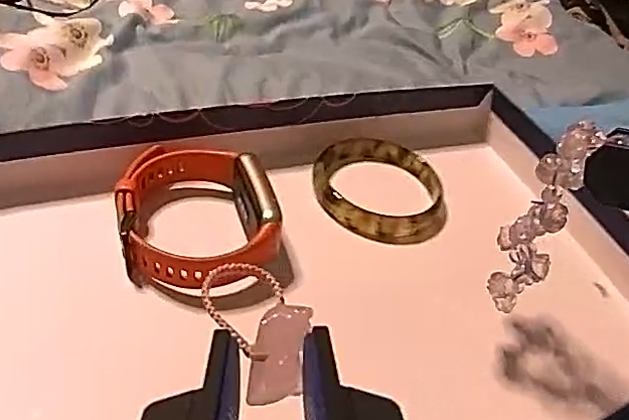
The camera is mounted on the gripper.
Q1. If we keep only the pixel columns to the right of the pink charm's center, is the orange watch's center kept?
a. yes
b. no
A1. b

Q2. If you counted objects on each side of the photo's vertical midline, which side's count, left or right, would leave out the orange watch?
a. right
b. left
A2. a

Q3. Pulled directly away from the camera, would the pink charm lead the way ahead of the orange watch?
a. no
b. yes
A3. a

